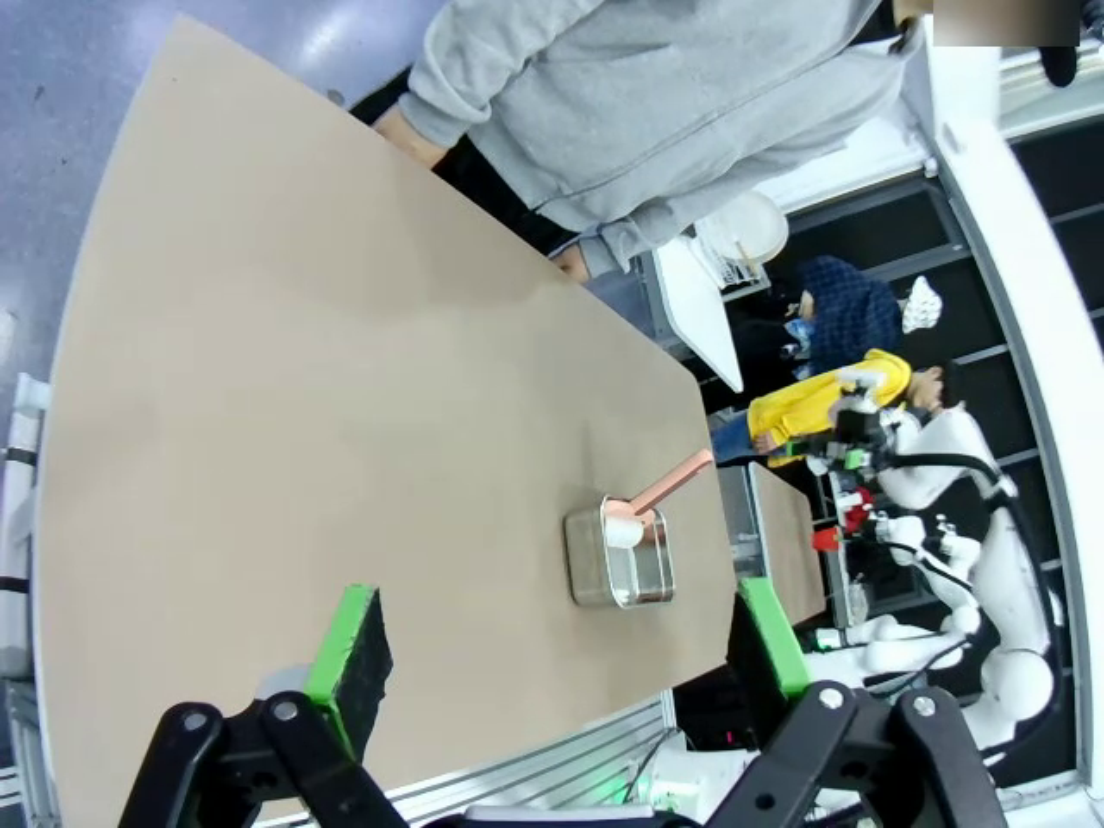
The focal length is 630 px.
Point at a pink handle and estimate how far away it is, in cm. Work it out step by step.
Location: (696, 464)
Edges: (631, 510), (711, 452)
Apparent size = √((711 − 631)² + (510 − 452)²) = 99 px
Real size ≈ 11.2 cm
Depth = focal length × real size / apparent size = 630 × 11.2 / 99 = 71.3 cm
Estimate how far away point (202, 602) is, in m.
0.315
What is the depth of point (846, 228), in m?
4.584
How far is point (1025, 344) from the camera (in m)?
3.430
